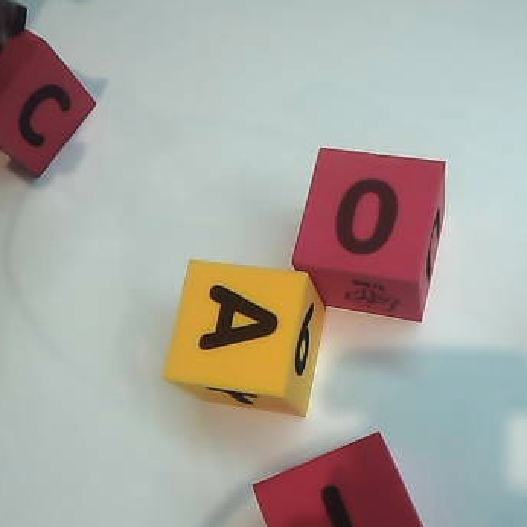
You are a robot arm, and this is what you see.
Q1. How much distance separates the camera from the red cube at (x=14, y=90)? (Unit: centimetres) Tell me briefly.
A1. 32.7 centimetres from the camera.

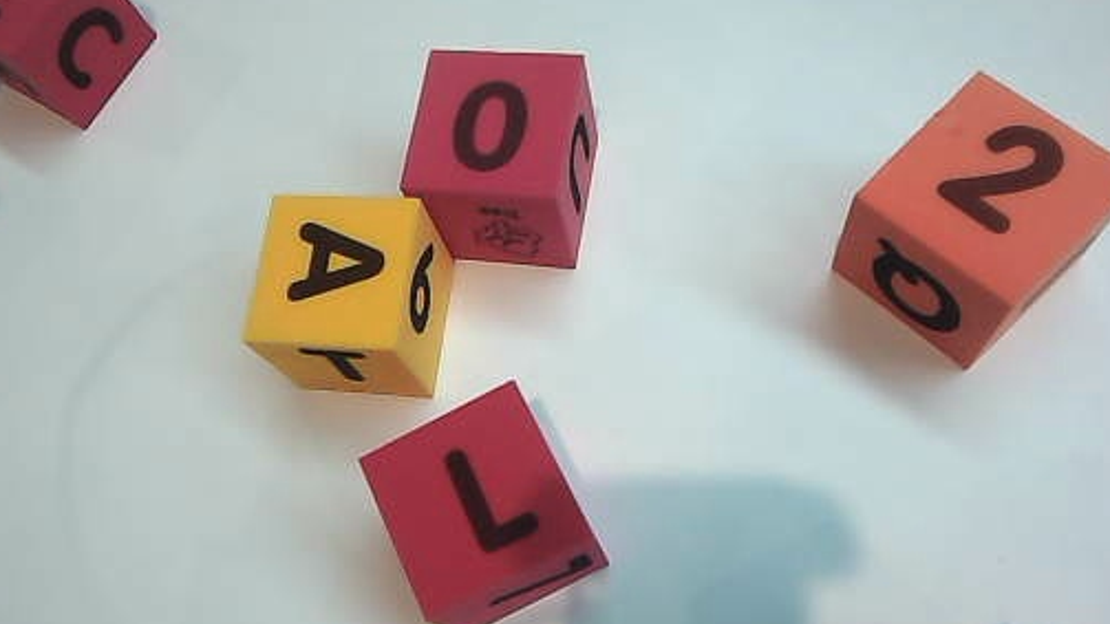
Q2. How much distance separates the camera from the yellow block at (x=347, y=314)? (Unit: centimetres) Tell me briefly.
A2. 30.2 centimetres from the camera.

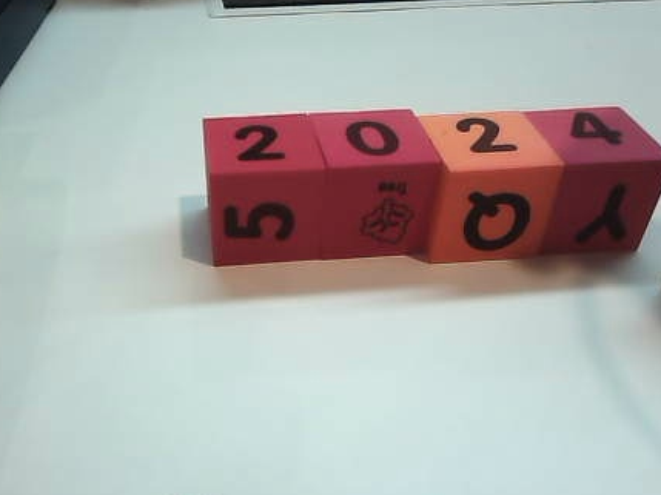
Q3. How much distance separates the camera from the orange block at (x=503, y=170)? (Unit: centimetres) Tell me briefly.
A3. 29.8 centimetres from the camera.

